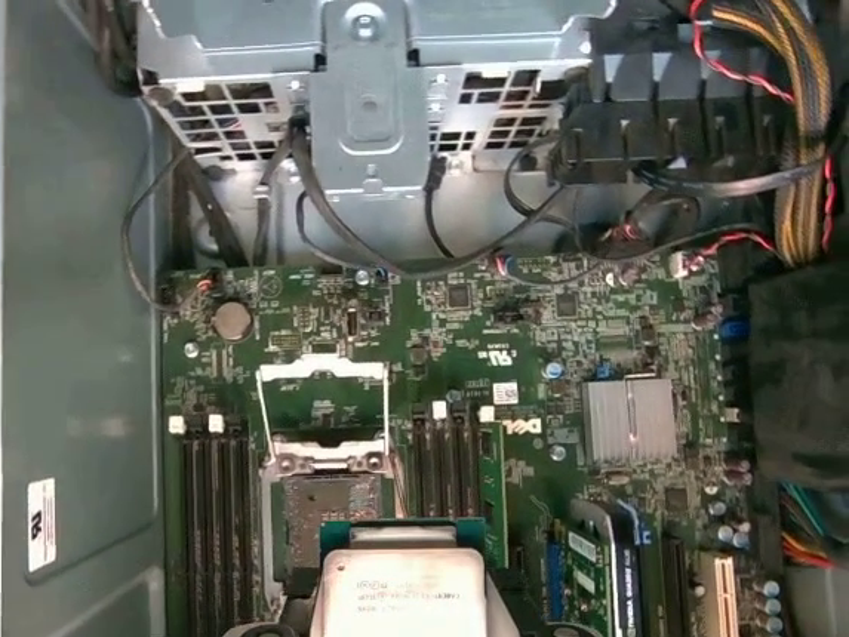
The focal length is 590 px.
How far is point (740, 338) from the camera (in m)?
0.305
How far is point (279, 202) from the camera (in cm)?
34.0
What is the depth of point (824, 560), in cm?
27.0
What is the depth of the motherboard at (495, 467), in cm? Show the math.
Real size ≈ 30.7 cm
Endpoints: (165, 467), (747, 467)
Size in pixels = 747 - 165 = 582 px
Distance = focal length · real size / size in pixels = 590 · 30.7 / 582 = 31.1 cm
